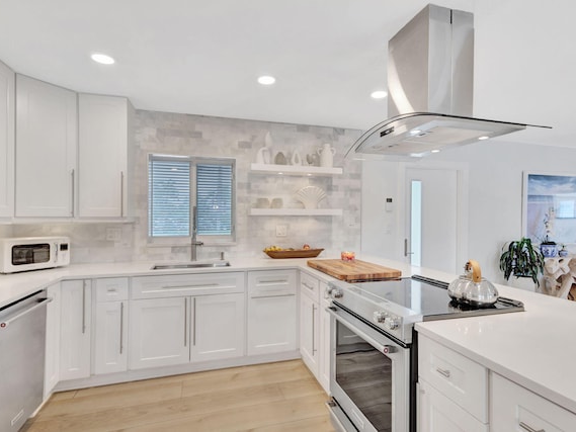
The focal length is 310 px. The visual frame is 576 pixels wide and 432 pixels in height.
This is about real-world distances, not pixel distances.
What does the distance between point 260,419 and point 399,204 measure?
267cm

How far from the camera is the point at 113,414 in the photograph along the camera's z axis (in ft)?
6.73

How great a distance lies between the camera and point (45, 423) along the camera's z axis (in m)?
1.94

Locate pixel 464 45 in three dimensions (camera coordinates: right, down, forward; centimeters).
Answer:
(86, -84, 153)

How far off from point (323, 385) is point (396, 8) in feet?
7.75

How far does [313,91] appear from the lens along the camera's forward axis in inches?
99.6

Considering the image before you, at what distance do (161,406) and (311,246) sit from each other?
2.00 meters

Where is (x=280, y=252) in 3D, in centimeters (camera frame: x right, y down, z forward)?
(-7, 36, 303)

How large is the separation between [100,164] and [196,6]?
167cm

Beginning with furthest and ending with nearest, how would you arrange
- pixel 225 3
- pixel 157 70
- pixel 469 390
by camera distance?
pixel 157 70 > pixel 225 3 > pixel 469 390

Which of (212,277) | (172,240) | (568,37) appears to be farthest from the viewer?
(172,240)

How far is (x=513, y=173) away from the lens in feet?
13.6

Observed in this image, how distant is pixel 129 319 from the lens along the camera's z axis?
7.86 ft

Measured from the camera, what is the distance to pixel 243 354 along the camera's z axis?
266 centimetres

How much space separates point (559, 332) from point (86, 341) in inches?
111

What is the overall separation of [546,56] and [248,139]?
242cm

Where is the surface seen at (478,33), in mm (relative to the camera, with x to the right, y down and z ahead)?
(1042, -998, 1707)

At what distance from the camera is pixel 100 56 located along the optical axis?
1956mm

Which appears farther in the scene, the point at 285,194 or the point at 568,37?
the point at 285,194

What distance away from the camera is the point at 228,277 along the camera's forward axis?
263 cm

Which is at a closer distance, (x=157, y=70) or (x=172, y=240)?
(x=157, y=70)

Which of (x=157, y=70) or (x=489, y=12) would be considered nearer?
(x=489, y=12)

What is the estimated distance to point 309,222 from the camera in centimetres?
346
